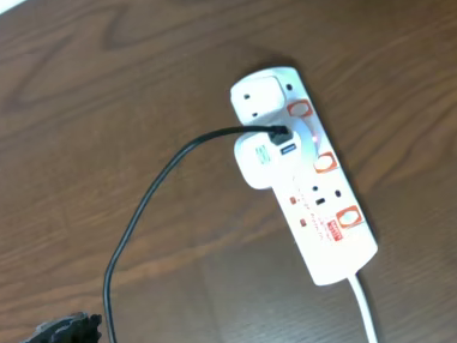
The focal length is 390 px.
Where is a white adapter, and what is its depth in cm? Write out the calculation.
Location: (288, 163)
Endpoints: (248, 75), (342, 279)
Size in the image = sqrt((342 - 248)^2 + (279 - 75)^2) = 225 px
Physical size ≈ 20.8 cm
Distance from the camera = focal length * physical size / size in the image = 390 * 20.8 / 225 = 36.1 cm
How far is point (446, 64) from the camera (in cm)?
36.5
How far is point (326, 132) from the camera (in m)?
0.380
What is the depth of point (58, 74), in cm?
42.9
